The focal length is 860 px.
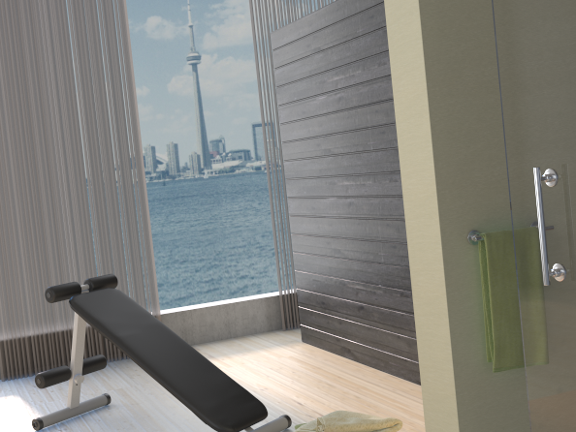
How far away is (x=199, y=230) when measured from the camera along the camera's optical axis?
1413 inches

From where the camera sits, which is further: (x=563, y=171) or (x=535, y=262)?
(x=535, y=262)

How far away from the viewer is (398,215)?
458 centimetres

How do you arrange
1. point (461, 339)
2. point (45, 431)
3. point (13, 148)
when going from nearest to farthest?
point (461, 339) < point (45, 431) < point (13, 148)

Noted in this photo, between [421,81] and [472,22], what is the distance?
25cm

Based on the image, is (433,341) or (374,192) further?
(374,192)

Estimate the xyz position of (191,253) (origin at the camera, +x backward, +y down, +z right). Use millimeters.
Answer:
(-35988, 1566, -4056)

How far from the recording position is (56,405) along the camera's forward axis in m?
4.89

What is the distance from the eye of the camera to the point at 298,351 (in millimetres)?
5707

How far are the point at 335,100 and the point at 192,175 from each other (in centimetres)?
3099

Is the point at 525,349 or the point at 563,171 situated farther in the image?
the point at 525,349

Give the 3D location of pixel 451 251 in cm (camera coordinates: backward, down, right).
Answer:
(-264, 11, 50)

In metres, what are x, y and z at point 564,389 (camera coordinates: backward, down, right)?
(-2.24, 0.45, 0.71)

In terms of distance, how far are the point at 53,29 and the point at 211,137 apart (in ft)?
98.2

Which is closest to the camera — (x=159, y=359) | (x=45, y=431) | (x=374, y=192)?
(x=159, y=359)

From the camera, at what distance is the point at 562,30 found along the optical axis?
208cm

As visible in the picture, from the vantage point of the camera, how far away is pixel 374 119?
4.69 metres

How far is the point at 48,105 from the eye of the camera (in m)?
5.76

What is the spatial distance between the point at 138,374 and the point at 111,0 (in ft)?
8.39

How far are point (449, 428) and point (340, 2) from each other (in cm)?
288

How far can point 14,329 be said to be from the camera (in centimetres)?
569

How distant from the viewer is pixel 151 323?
4311mm

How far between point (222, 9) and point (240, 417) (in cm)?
3273
